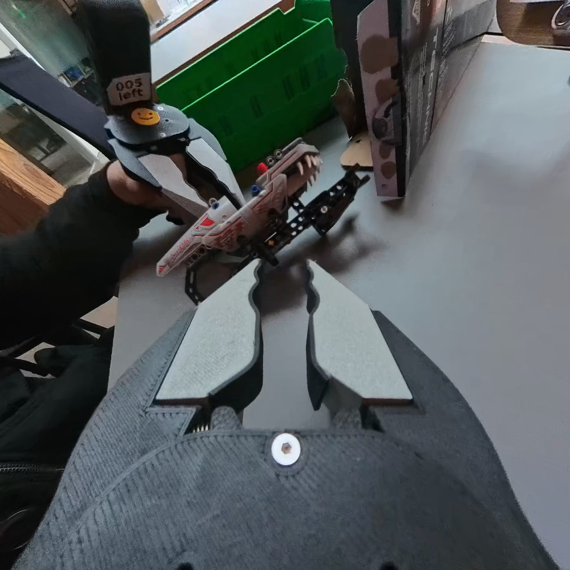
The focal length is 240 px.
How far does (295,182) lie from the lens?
0.19 metres

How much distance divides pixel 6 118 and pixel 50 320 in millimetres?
4832

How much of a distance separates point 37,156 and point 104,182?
4.89 meters

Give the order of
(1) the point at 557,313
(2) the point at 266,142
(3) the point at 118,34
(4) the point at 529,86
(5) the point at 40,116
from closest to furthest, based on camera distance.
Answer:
(1) the point at 557,313 → (3) the point at 118,34 → (4) the point at 529,86 → (2) the point at 266,142 → (5) the point at 40,116

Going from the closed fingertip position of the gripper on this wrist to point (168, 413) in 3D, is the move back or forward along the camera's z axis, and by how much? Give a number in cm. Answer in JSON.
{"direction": "back", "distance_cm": 9.3}

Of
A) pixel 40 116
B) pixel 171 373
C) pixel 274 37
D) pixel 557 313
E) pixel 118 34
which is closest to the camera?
pixel 171 373

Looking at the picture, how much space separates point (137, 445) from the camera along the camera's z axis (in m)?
0.05

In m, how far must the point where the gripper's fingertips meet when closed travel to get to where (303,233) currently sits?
0.11

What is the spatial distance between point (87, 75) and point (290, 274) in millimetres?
6549

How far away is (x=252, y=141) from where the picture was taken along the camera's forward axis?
1.119 feet

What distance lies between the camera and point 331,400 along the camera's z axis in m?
0.07

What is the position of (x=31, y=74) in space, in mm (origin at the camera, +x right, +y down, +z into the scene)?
(-902, -749, 850)

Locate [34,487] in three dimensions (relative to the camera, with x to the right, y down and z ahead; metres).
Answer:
(-0.231, 0.187, 0.221)

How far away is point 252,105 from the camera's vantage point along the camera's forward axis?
0.30 m

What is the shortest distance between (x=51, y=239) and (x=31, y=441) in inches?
8.61

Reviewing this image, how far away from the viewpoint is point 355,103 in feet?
0.96

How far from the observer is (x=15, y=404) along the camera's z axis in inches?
10.57

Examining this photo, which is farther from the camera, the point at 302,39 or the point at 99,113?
the point at 99,113

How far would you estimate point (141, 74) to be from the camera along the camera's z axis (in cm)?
21.5

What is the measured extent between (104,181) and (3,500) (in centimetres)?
31.6

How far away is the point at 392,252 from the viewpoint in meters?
0.20

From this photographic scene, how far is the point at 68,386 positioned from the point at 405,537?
0.37 meters

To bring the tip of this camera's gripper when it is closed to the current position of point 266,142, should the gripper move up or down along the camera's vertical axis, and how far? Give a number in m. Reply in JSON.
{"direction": "up", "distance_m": 0.193}

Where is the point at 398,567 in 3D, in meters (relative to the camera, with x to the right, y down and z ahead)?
(0.017, 0.043, 0.036)

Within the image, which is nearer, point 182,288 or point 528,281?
point 528,281

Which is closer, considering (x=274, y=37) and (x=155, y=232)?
(x=155, y=232)

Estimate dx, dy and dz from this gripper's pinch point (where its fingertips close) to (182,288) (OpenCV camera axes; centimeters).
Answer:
(-11.9, 1.8, 12.6)
